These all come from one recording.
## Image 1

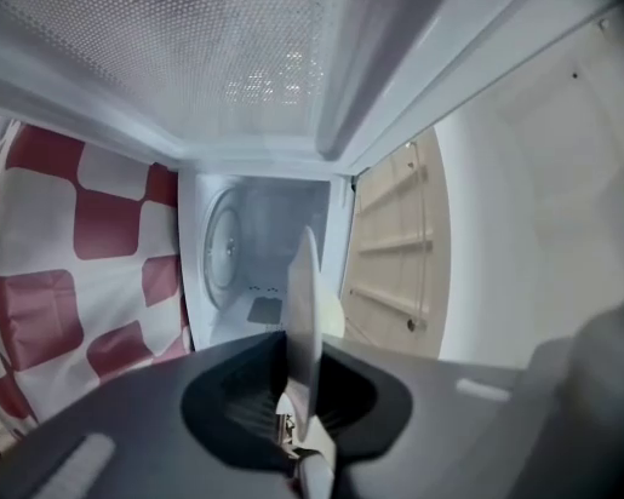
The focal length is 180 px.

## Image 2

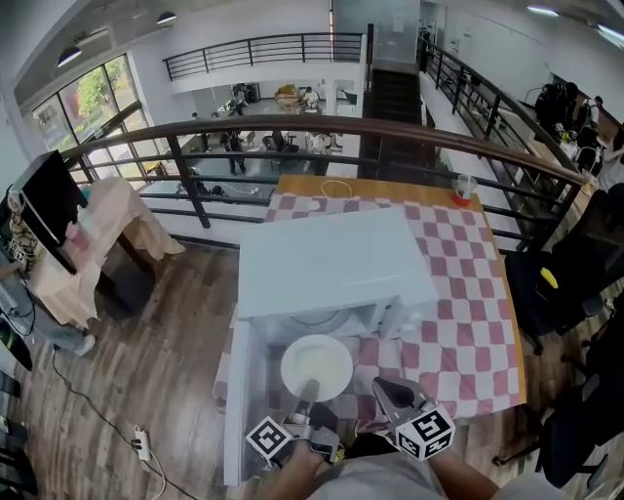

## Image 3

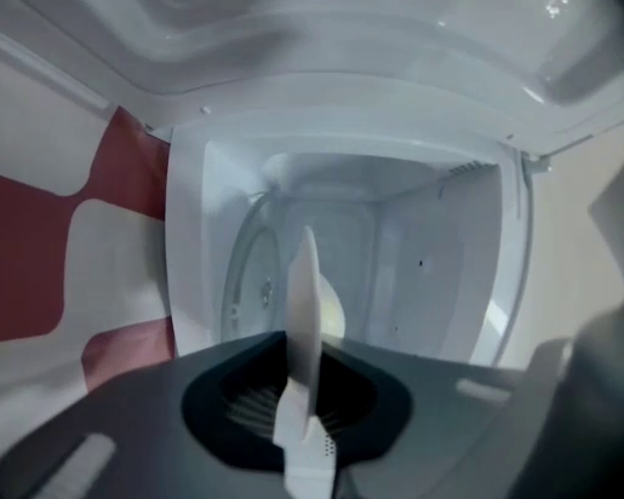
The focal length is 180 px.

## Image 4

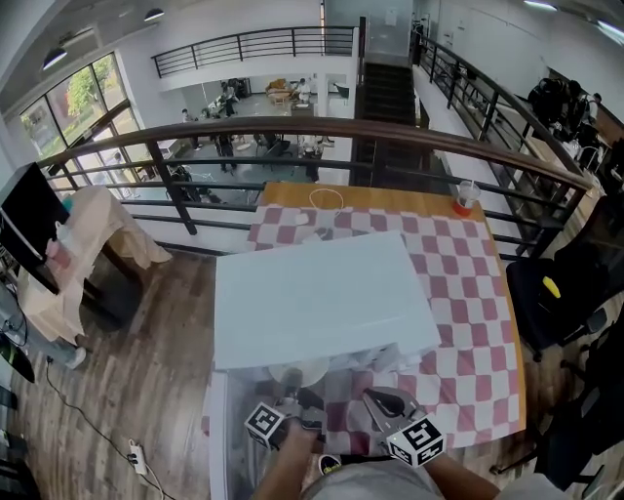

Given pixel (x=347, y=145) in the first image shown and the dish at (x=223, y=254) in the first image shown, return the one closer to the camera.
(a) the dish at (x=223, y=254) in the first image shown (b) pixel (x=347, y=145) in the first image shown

(b) pixel (x=347, y=145) in the first image shown

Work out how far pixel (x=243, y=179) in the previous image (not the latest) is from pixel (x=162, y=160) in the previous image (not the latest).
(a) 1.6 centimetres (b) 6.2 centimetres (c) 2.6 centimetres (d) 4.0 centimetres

(b) 6.2 centimetres

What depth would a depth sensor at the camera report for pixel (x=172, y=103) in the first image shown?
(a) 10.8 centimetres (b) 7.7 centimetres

(b) 7.7 centimetres

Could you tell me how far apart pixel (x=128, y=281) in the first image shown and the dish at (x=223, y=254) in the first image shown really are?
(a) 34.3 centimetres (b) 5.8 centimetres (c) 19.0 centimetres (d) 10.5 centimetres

(c) 19.0 centimetres

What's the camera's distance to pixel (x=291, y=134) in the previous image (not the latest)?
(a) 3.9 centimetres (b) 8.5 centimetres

(b) 8.5 centimetres

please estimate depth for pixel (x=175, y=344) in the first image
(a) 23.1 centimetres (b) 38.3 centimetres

(a) 23.1 centimetres

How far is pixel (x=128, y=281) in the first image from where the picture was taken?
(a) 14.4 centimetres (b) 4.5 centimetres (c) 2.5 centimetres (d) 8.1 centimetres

(a) 14.4 centimetres

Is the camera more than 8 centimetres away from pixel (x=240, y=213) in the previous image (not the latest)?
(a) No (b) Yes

(b) Yes

